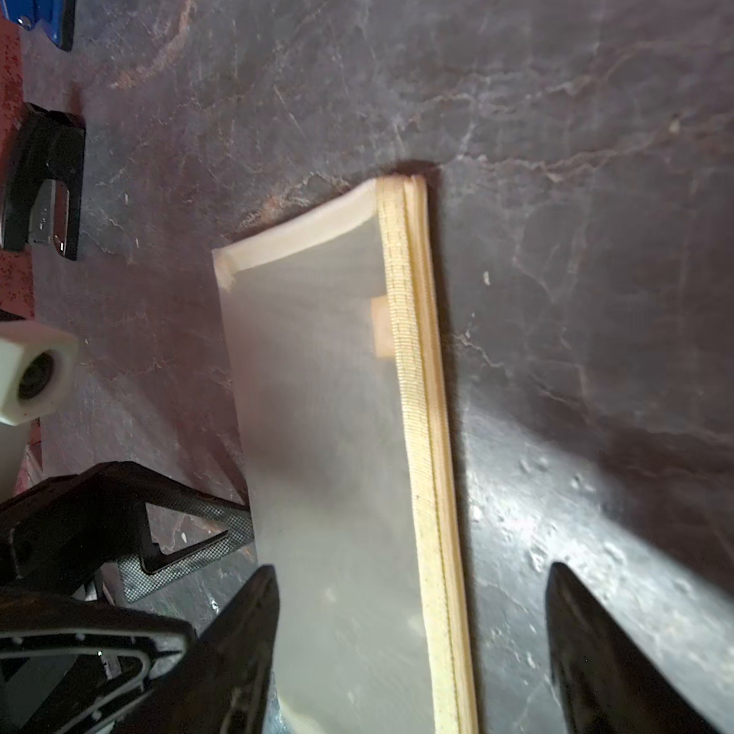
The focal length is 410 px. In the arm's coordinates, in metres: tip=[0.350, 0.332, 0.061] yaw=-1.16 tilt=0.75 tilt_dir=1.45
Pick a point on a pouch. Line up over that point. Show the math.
Pouch: at (333, 414)
Spot straight below the gripper: (494, 520)
Error right in the picture ≈ -0.072 m
Error up in the picture ≈ 0.022 m
Picture right, in the arm's axes = (cos(yaw), sin(yaw)) = (cos(-1.16), sin(-1.16)) = (0.399, -0.917)
Picture up, in the arm's axes = (-sin(yaw), cos(yaw)) = (0.917, 0.399)
Move = error right × picture right + error up × picture up = -0.072 × (0.399, -0.917) + 0.022 × (0.917, 0.399) = (-0.009, 0.075) m
Target = tip + move = (0.350, 0.332) + (-0.009, 0.075) = (0.341, 0.407) m
Length of the move = √((-0.009)² + 0.075²) = 0.076 m
Lined up before moving (within 0.02 m)? 0.076 ≥ 0.02, so no
